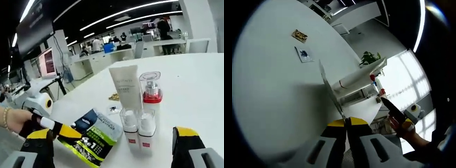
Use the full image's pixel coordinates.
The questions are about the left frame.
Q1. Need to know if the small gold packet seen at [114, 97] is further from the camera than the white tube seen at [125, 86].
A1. yes

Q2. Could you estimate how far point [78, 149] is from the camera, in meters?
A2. 0.186 m

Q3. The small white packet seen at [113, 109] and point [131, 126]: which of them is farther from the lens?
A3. the small white packet seen at [113, 109]

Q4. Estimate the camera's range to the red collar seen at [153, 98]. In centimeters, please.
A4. 18.2 cm

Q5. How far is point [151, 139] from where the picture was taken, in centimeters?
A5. 16.0 cm

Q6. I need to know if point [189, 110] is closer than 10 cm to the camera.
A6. no

